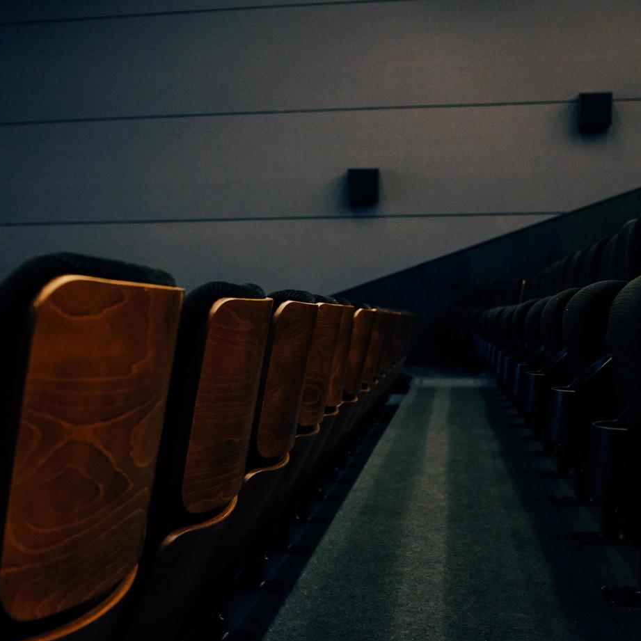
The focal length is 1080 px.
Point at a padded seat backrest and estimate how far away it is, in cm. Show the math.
Pixel: (56, 438)
Endpoints: (10, 628), (99, 259)
Apparent span = √((99 − 10)² + (628 − 259)²) = 380 px
True span ≈ 62.0 cm
Distance from the camera = focal length × true span / apparent span = 1080 × 62.0 / 380 = 176.2 cm
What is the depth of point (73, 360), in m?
1.75
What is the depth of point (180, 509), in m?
2.45
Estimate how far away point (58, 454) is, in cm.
177.1
